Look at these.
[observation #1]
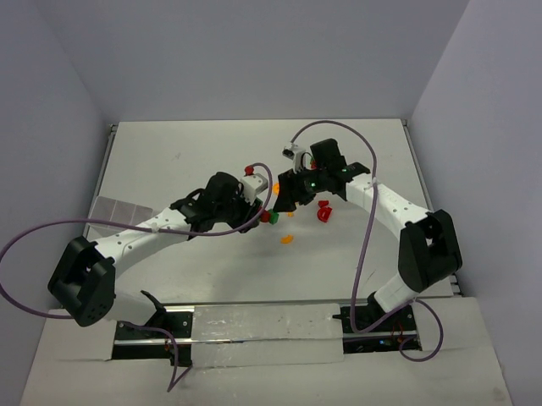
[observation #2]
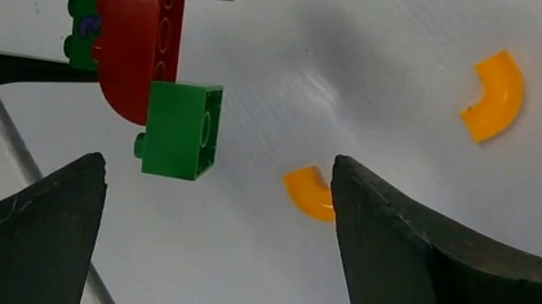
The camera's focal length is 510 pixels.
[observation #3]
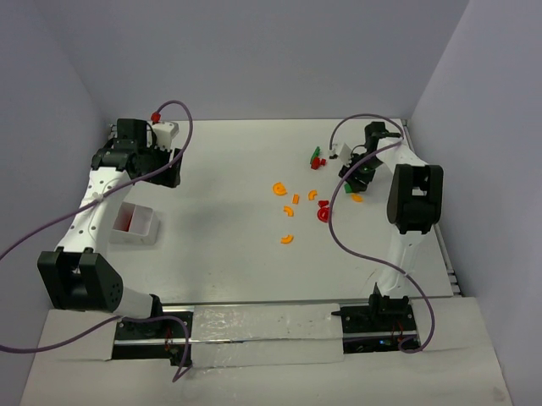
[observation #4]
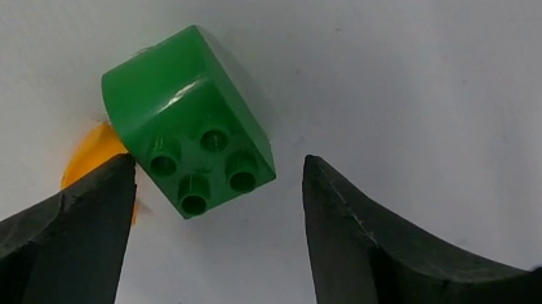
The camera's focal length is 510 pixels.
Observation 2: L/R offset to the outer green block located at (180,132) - Left by 0.013m.
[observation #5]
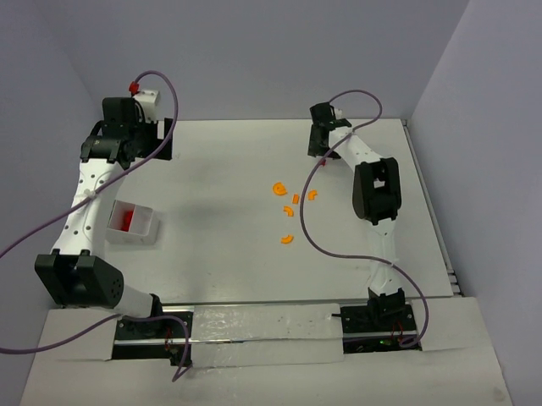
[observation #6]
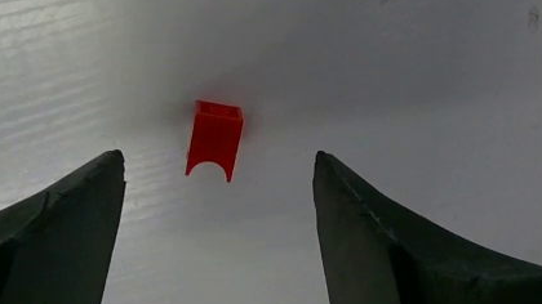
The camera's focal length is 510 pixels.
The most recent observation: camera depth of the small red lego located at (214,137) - 0.172m.
